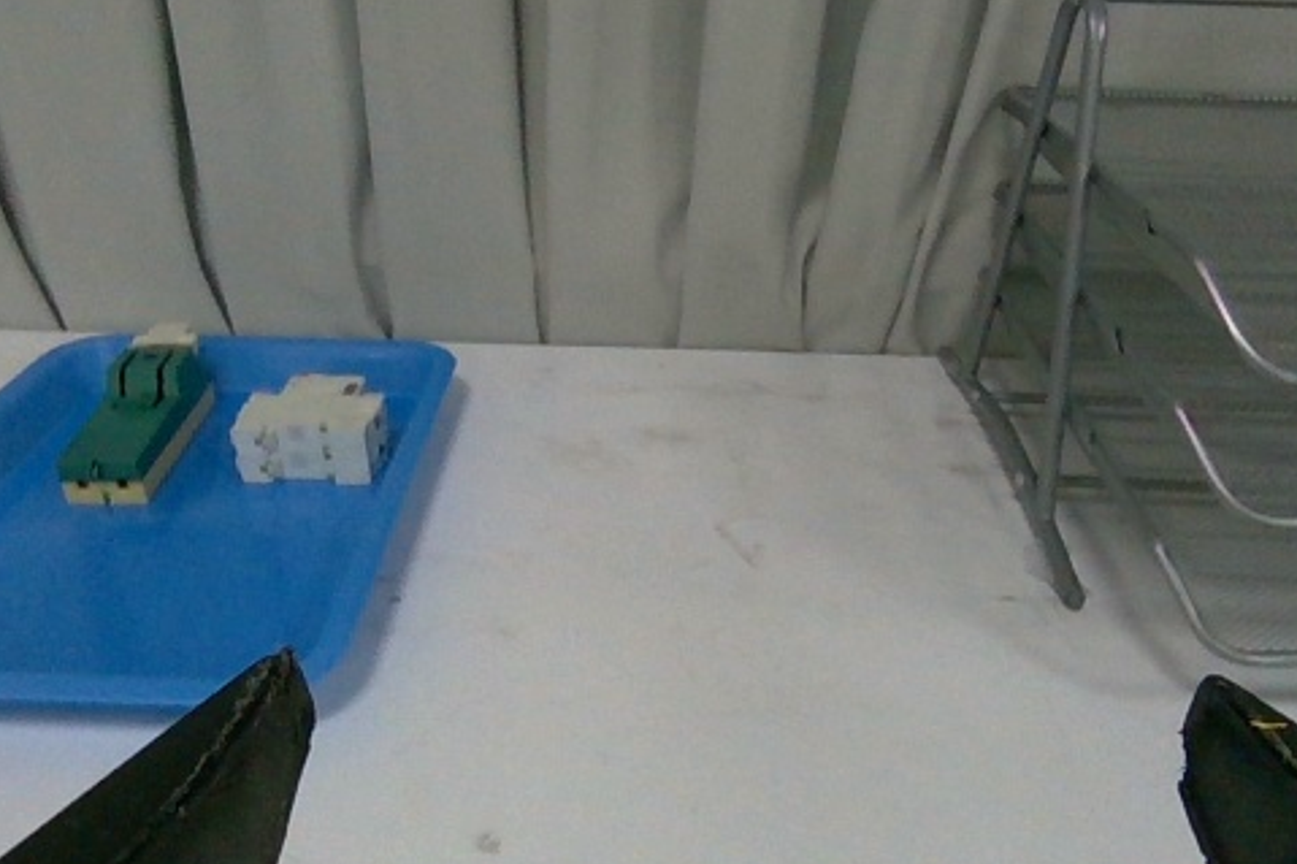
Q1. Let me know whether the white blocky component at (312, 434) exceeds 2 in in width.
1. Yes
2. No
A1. 1

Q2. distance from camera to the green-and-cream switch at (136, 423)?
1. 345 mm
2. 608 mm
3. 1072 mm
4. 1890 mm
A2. 2

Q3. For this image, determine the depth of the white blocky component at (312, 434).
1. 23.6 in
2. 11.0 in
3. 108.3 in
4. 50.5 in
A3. 1

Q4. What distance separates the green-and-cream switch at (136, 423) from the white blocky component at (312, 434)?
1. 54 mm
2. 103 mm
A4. 2

